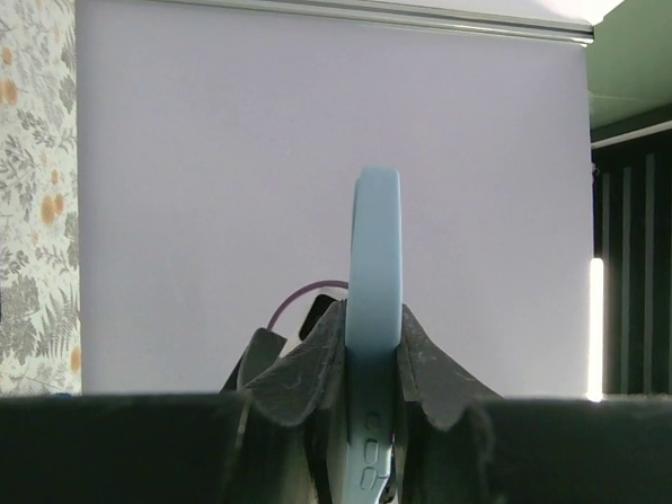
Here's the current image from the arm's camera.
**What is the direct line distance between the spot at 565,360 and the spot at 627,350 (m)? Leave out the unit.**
1.75

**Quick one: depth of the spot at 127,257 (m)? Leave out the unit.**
0.84

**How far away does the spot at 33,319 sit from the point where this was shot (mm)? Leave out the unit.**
636

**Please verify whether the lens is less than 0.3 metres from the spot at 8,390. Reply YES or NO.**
NO

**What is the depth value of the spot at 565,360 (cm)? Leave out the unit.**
93

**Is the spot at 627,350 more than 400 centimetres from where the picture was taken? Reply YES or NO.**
NO

